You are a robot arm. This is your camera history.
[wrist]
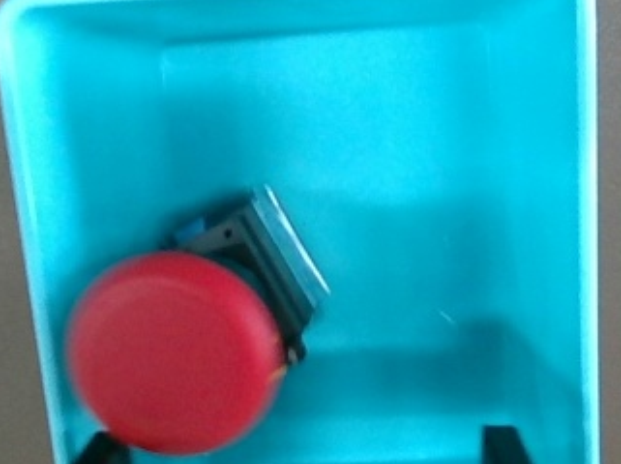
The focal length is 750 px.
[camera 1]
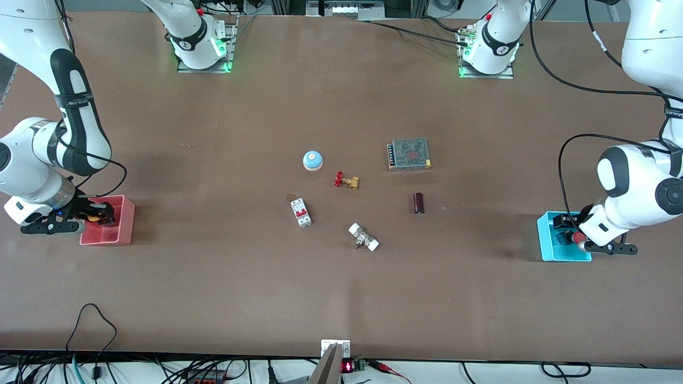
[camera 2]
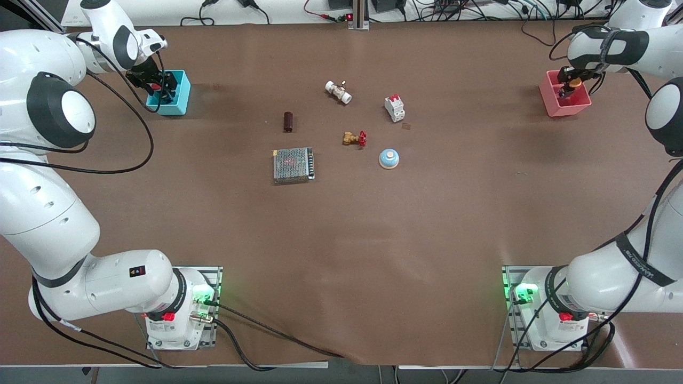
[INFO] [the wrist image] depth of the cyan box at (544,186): 6.3 inches
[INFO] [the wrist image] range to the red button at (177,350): 5.4 inches
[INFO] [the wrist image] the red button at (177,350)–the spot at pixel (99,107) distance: 2.5 inches
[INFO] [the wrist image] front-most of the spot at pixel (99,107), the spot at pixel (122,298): the spot at pixel (122,298)
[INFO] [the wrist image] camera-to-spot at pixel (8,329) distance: 9.0 inches
